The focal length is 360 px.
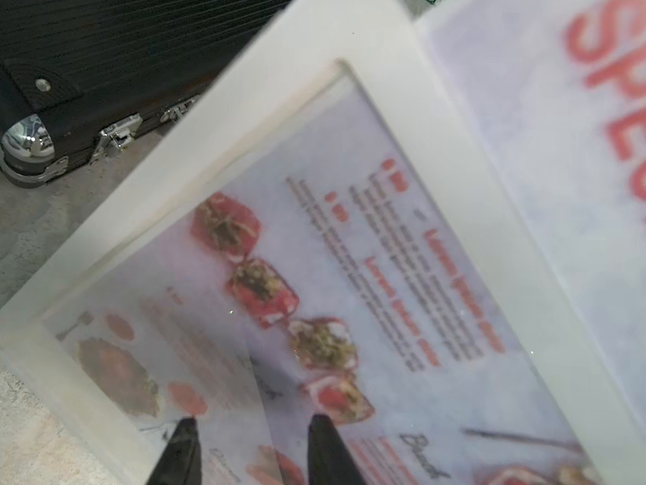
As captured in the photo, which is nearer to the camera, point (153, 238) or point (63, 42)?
point (153, 238)

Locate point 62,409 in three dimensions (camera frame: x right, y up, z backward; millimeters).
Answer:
(-132, -79, -166)

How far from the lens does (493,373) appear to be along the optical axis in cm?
8.6

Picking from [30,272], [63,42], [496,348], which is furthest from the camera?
[30,272]

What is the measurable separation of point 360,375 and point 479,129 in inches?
2.36

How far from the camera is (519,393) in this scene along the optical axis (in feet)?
0.29

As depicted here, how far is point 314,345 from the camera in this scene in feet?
0.31

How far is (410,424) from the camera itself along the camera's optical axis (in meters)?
0.10

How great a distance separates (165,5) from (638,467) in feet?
0.86

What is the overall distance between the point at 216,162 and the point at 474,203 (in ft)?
0.16

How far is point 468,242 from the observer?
0.07 meters

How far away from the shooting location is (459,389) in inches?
3.54

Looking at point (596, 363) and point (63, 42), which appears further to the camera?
point (63, 42)

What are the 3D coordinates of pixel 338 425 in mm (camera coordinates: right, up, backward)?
(3, -47, -107)

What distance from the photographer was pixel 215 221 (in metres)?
0.08

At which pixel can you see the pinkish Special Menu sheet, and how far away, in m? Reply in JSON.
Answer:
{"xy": [639, 144], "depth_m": 0.059}

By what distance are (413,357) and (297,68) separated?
0.207 ft

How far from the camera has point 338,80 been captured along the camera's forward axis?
0.06 meters
